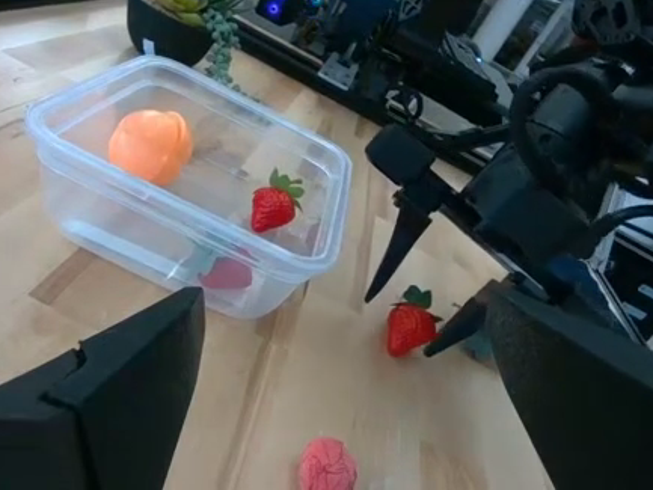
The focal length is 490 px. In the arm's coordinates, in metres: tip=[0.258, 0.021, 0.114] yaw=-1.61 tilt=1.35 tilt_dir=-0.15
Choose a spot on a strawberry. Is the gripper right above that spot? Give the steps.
Strawberry: pixel (273, 204)
Spot straight below the gripper: below the image
Offset right in the image ≈ 0.014 m
Offset up in the image ≈ 0.203 m
Image right, in the arm's axes = (cos(yaw), sin(yaw)) = (cos(-1.61), sin(-1.61)) = (-0.039, -0.999)
Image up, in the arm's axes = (-sin(yaw), cos(yaw)) = (0.999, -0.039)
Move = offset right · image right + offset up · image up = 0.014 · (-0.039, -0.999) + 0.203 · (0.999, -0.039) = (0.202, -0.022) m
Target = tip + move = (0.258, 0.021) + (0.202, -0.022) = (0.460, -0.001) m
Distance to move = √(0.202² + (-0.022)²) = 0.203 m
Lined up (within 0.02 m)? 0.203 ≥ 0.02, so no
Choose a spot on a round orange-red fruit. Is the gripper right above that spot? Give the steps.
Round orange-red fruit: pixel (151, 145)
Spot straight below the gripper: below the image
Offset right in the image ≈ -0.073 m
Offset up in the image ≈ 0.208 m
Image right, in the arm's axes = (cos(yaw), sin(yaw)) = (cos(-1.61), sin(-1.61)) = (-0.039, -0.999)
Image up, in the arm's axes = (-sin(yaw), cos(yaw)) = (0.999, -0.039)
Move = offset right · image right + offset up · image up = -0.073 · (-0.039, -0.999) + 0.208 · (0.999, -0.039) = (0.211, 0.065) m
Target = tip + move = (0.258, 0.021) + (0.211, 0.065) = (0.469, 0.086) m
Distance to move = √(0.211² + 0.065²) = 0.221 m
Lined up (within 0.02 m)? 0.221 ≥ 0.02, so no
